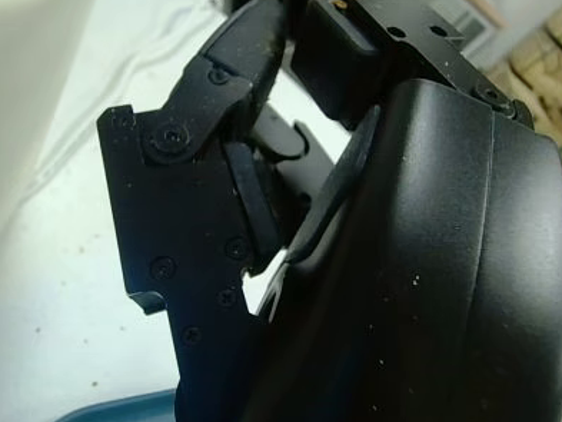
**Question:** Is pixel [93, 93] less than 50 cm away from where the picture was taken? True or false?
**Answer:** True.

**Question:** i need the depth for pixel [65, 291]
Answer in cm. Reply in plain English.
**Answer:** Pixel [65, 291] appears at a camera distance of 22 cm.

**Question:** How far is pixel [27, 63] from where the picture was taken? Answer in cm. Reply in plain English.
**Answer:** Pixel [27, 63] sits 11 cm from the camera.

